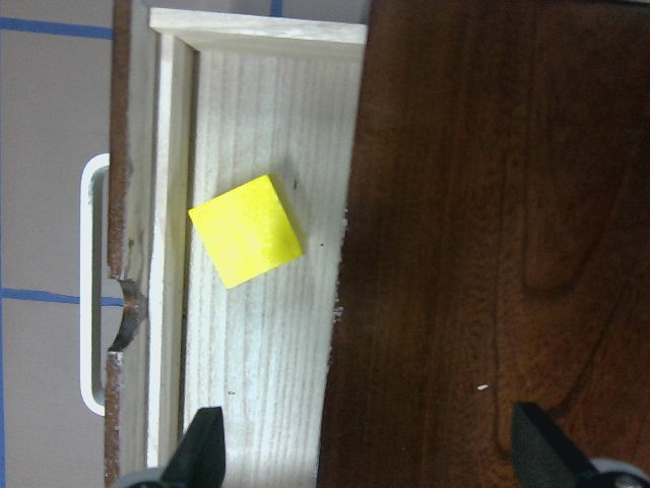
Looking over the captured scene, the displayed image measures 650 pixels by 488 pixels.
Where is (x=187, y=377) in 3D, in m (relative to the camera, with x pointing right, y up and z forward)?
(-0.099, -0.093, 0.333)

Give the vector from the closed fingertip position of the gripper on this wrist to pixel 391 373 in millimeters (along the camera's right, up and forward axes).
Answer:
(20, -8, 80)

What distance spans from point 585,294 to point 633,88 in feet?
0.328

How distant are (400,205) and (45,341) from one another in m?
0.397

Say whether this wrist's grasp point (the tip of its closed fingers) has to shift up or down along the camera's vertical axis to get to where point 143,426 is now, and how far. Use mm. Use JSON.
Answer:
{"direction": "down", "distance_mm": 52}

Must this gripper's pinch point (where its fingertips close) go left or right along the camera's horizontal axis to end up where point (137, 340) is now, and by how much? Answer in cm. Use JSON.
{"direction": "left", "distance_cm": 12.2}

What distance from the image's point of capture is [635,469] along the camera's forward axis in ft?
0.777

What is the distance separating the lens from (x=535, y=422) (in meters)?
0.129

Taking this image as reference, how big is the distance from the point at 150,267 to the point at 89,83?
0.758 feet

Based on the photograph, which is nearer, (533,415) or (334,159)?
(533,415)

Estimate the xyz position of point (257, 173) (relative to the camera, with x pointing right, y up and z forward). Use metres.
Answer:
(-0.047, 0.049, 0.316)

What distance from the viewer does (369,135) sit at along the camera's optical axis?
22.1cm

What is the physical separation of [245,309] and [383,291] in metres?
0.129

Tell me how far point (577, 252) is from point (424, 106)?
105 mm

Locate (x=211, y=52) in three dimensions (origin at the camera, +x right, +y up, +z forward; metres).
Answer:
(-0.074, 0.123, 0.299)

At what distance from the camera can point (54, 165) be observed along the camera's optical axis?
1.396ft

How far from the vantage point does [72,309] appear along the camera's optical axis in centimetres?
44.8

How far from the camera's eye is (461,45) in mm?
215

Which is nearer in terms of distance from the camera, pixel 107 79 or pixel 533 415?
pixel 533 415

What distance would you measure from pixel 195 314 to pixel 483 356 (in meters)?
0.192

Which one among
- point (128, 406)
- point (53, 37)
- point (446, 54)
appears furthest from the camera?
point (53, 37)

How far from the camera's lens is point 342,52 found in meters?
0.274

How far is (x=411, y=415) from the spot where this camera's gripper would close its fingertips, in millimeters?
95

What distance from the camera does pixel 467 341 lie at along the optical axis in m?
0.239

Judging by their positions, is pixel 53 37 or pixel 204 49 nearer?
pixel 204 49

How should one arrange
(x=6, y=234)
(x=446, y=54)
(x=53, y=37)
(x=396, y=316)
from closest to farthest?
(x=446, y=54), (x=396, y=316), (x=53, y=37), (x=6, y=234)

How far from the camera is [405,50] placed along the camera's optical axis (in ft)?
0.704
